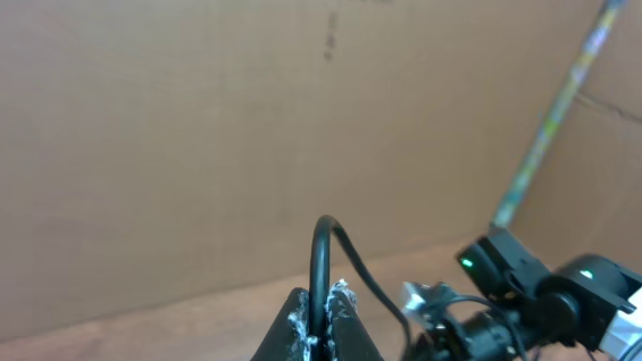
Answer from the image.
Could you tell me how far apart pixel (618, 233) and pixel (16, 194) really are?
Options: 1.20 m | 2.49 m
1.20 m

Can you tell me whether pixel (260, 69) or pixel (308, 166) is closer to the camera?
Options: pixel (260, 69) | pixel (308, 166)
pixel (260, 69)

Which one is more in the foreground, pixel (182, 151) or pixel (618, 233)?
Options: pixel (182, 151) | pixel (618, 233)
pixel (182, 151)

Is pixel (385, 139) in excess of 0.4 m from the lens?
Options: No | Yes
Yes

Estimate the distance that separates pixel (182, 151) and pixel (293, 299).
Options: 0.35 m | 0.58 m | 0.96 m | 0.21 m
0.58 m

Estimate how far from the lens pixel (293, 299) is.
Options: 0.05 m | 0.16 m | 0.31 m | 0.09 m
0.09 m

